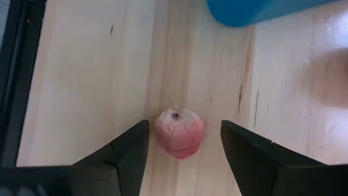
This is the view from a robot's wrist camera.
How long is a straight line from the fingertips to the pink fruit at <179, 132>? 19 mm, roughly.
